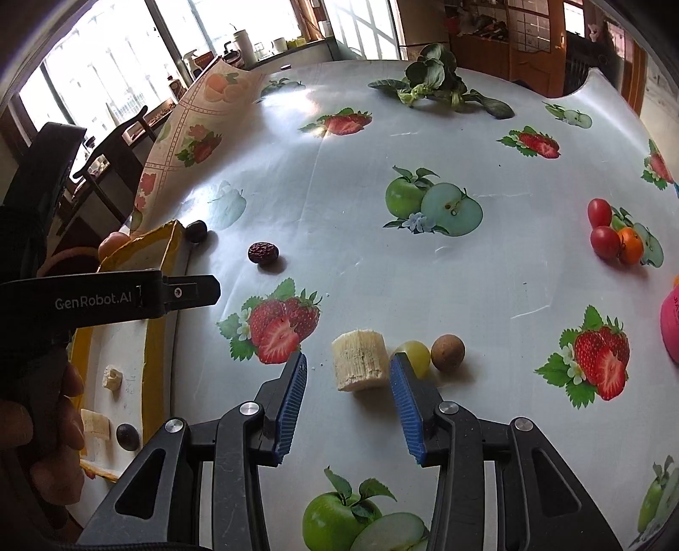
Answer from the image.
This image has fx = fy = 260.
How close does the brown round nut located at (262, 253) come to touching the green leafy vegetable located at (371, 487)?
~19 cm.
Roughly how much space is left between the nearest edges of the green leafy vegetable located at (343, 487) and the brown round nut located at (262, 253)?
~17 cm.
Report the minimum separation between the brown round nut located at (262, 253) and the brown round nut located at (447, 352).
~15 cm.
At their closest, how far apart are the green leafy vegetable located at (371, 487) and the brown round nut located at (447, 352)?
~8 cm.
